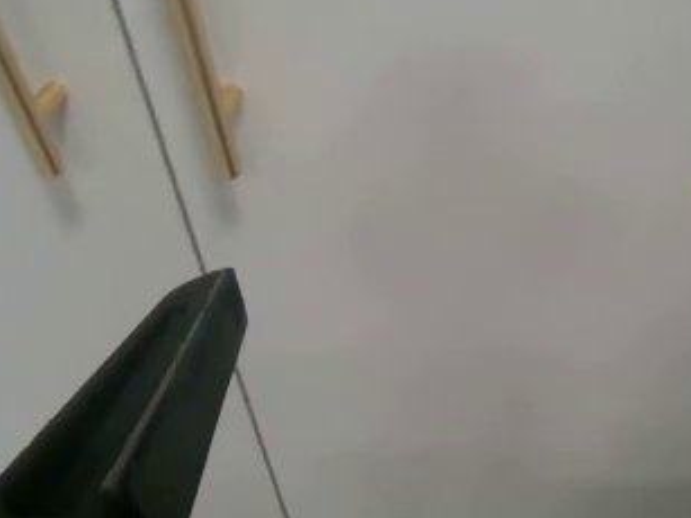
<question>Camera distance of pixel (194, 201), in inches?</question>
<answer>13.8 in.</answer>
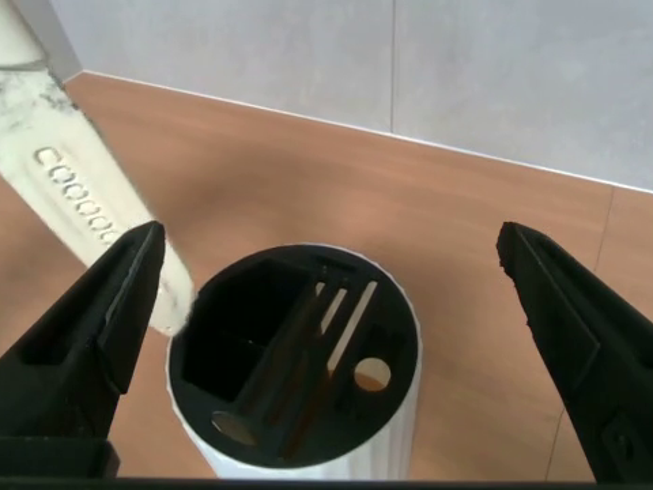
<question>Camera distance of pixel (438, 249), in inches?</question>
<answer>20.7 in.</answer>
